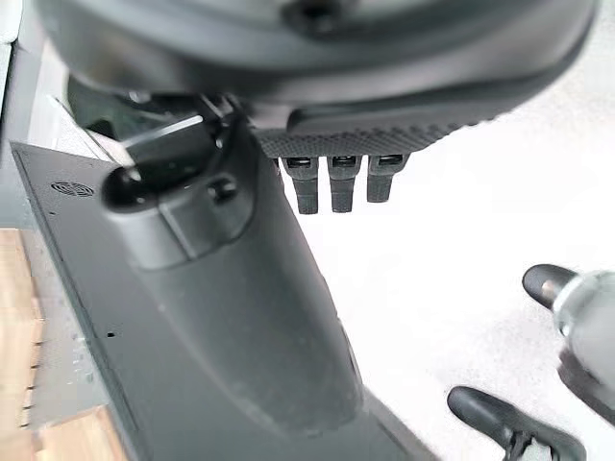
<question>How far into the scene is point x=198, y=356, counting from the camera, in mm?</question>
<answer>Roughly 66 millimetres.</answer>
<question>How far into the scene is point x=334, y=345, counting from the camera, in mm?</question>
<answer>Roughly 80 millimetres.</answer>
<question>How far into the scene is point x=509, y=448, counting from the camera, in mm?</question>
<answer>Roughly 446 millimetres.</answer>
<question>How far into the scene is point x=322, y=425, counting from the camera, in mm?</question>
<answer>Roughly 85 millimetres.</answer>
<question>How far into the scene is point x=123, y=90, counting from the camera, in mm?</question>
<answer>Roughly 48 millimetres.</answer>
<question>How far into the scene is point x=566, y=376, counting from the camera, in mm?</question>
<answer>Roughly 270 millimetres.</answer>
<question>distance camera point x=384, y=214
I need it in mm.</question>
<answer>Looks like 585 millimetres.</answer>
